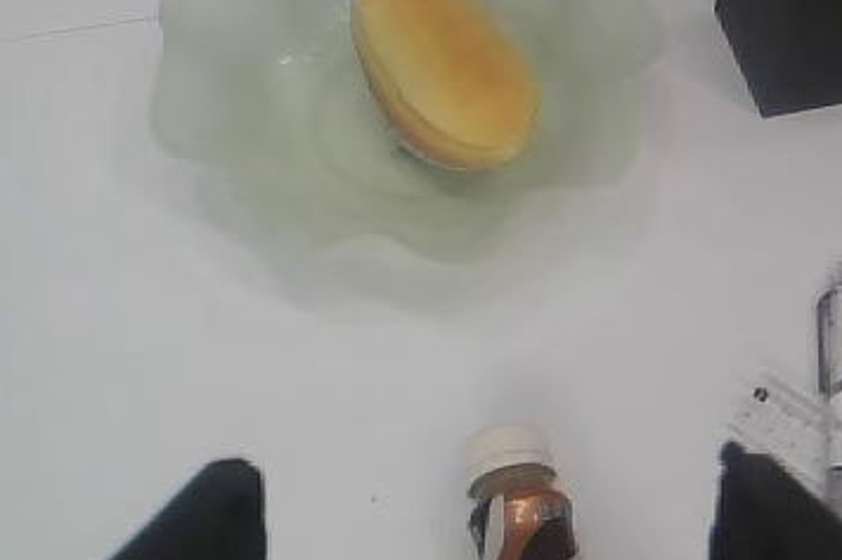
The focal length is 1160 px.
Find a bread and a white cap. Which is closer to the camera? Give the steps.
Bread: pixel (452, 83), depth ~ 47.7 cm
White cap: pixel (504, 447), depth ~ 41.9 cm
Compare the depths: 41.9 < 47.7
Closer: white cap
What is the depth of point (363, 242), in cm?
50.8
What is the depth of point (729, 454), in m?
0.455
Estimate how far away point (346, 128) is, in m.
0.537
